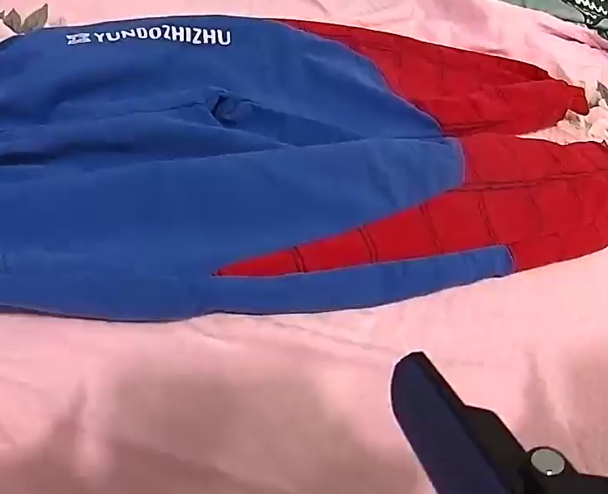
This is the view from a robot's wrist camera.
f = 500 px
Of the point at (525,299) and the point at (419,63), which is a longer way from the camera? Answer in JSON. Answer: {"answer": "point at (419,63)"}
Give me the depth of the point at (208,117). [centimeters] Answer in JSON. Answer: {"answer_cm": 32.3}
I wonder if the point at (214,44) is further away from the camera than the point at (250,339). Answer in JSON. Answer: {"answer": true}
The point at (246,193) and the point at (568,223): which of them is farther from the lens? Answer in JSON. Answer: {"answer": "point at (568,223)"}
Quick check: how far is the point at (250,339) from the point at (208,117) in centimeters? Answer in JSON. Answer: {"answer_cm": 15.7}
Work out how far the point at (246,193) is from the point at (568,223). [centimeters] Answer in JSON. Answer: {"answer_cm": 24.7}
